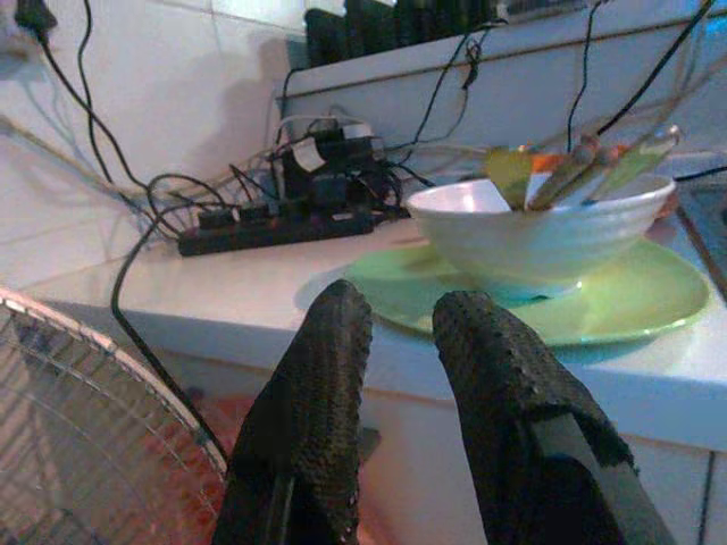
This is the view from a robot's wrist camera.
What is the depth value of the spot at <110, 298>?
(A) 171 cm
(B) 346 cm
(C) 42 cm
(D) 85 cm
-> (C) 42 cm
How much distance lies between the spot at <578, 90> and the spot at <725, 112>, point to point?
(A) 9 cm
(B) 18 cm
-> (B) 18 cm
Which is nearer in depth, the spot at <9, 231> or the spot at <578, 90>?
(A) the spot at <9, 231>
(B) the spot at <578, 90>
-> (A) the spot at <9, 231>
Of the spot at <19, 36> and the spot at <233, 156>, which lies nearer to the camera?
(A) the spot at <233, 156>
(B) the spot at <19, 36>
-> (B) the spot at <19, 36>
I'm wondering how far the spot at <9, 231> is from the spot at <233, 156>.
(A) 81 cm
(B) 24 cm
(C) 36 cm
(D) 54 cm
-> (C) 36 cm
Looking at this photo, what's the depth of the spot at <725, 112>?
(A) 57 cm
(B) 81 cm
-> (A) 57 cm
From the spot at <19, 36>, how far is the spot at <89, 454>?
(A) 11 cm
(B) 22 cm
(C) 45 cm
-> (C) 45 cm
